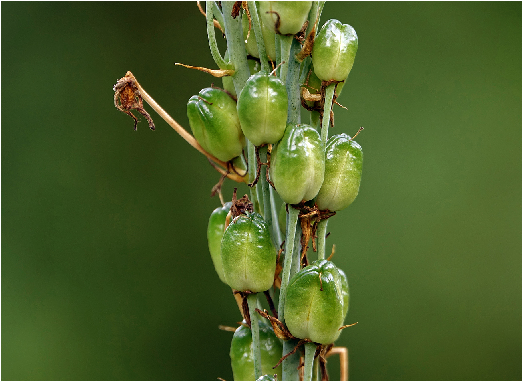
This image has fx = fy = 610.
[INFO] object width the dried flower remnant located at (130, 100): 0.2 inches
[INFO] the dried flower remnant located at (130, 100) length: 0.5 inches
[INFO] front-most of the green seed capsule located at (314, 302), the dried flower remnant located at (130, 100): the green seed capsule
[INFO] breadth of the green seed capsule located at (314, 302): 0.4 inches
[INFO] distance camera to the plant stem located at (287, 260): 4.5 inches
